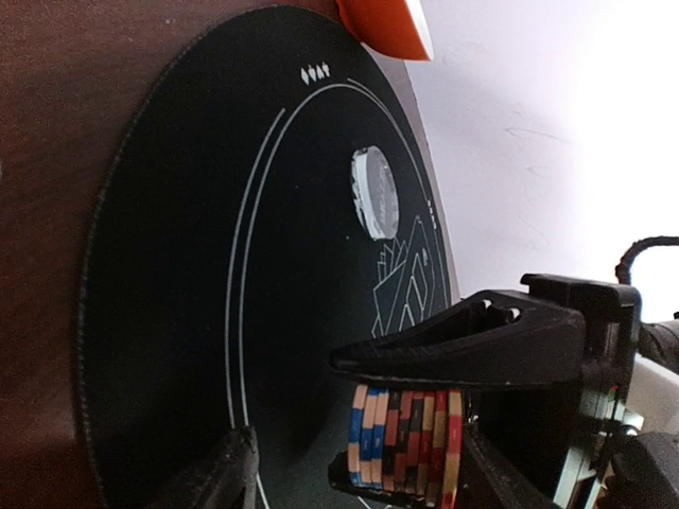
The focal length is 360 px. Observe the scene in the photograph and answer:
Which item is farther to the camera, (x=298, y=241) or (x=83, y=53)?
(x=298, y=241)

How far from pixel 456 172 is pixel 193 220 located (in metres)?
0.53

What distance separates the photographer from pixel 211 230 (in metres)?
0.10

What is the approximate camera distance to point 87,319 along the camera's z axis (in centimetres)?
6.1

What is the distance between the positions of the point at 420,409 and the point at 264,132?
0.368ft

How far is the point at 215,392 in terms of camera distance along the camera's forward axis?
0.304 feet

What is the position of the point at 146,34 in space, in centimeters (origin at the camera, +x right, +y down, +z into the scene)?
(-6.0, -6.8, 7.8)

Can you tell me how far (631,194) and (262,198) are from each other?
0.65 metres

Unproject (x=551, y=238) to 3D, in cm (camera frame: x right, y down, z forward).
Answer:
(36.2, -4.8, 57.2)

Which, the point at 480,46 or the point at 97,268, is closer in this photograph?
the point at 97,268

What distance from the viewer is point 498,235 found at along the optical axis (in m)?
0.59

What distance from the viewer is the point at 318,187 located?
0.542ft

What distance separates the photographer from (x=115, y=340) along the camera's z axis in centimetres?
6.7

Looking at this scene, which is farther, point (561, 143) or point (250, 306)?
point (561, 143)

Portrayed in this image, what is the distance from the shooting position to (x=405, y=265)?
0.952 feet

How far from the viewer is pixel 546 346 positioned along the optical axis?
9.1 centimetres

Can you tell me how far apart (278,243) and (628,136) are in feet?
2.00

